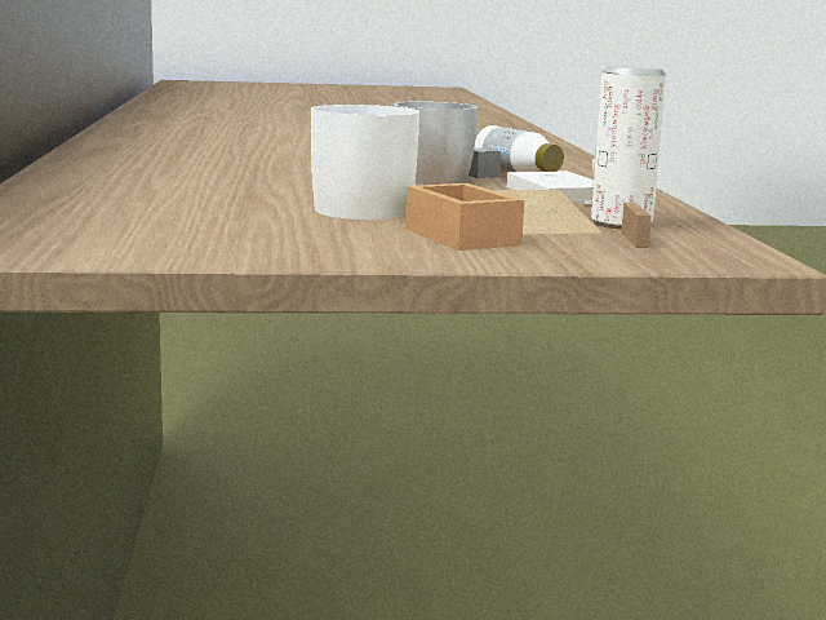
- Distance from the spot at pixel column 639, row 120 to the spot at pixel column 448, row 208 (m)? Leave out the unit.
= 0.192
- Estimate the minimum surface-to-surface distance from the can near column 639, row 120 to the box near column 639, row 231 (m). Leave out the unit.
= 0.013
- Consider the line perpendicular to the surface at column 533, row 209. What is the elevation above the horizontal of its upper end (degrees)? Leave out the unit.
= 79
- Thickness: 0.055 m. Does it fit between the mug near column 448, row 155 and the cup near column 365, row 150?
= yes
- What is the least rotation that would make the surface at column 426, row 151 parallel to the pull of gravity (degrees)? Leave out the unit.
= 6
